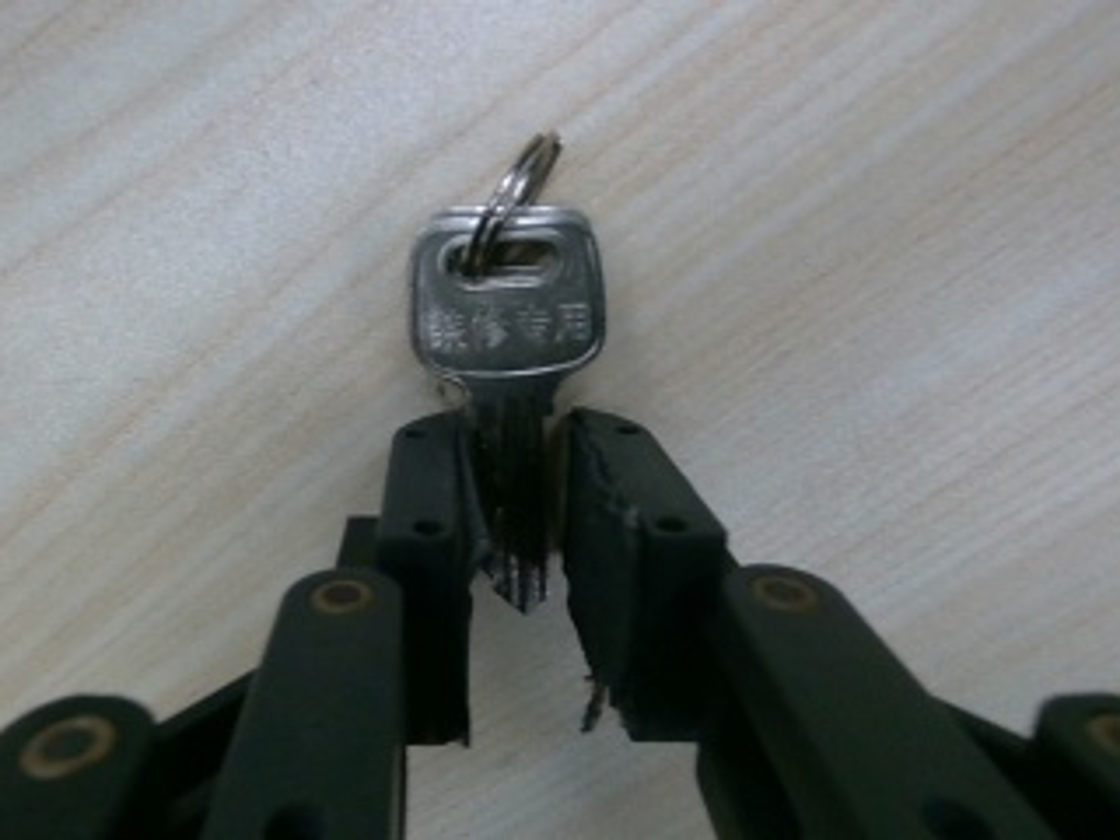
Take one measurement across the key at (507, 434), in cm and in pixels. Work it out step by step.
True size ≈ 4.7 cm
Opposite edges: (507, 218), (507, 596)
Size in the image = 596 - 218 = 378 px
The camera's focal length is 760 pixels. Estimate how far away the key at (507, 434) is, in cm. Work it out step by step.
Distance = focal length · true size / size in the image = 760 · 4.7 / 378 = 9.4 cm
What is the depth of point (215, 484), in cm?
11.3
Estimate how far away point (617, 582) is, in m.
0.076
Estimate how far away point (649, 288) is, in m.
0.106
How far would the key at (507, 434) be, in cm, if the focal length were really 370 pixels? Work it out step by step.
Distance = focal length · true size / size in the image = 370 · 4.7 / 378 = 4.6 cm
